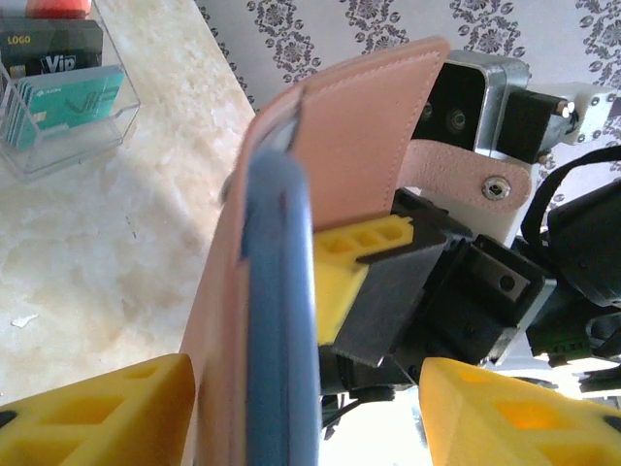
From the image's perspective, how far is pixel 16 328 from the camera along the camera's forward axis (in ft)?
0.798

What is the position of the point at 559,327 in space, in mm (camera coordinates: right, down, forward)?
(152, 54, 225)

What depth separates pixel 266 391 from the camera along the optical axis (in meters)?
0.061

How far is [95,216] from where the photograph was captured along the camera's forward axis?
1.026ft

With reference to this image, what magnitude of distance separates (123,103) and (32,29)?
12.7 centimetres

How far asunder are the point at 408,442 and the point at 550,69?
687 millimetres

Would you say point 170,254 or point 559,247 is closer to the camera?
point 559,247

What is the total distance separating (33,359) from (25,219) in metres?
0.096

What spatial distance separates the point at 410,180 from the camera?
15.8 cm

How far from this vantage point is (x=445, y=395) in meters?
0.079

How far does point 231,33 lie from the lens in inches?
24.23

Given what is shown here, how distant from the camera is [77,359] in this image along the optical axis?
0.269 m

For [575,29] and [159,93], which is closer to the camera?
[159,93]

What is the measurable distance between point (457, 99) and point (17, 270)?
0.929 ft

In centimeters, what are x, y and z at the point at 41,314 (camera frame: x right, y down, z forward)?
(-17.9, 5.3, 25.8)

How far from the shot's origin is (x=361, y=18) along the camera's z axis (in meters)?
0.555

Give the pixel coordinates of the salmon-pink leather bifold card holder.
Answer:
(359, 126)

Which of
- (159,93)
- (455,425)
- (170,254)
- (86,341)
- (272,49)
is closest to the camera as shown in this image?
(455,425)
